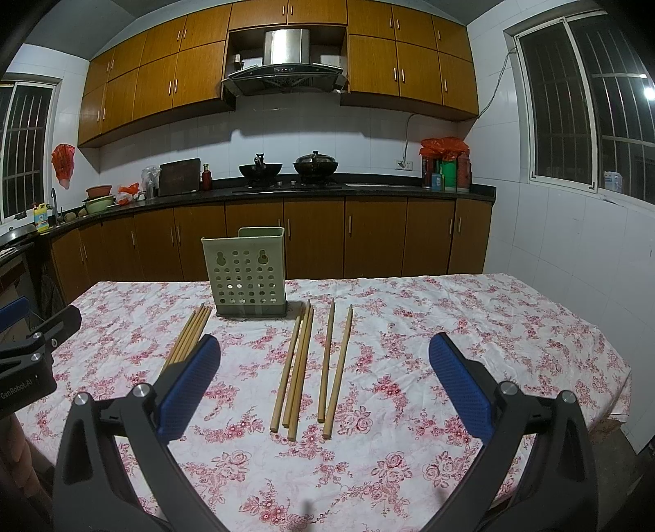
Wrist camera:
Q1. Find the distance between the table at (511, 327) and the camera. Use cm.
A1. 36.1 centimetres

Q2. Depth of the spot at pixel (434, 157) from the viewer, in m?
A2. 1.844 metres

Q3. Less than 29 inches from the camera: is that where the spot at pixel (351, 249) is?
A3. No

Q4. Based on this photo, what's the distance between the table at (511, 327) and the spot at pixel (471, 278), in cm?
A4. 24.7 centimetres

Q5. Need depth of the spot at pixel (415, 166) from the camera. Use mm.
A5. 2010 millimetres

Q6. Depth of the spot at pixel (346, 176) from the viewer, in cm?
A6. 199.7 centimetres

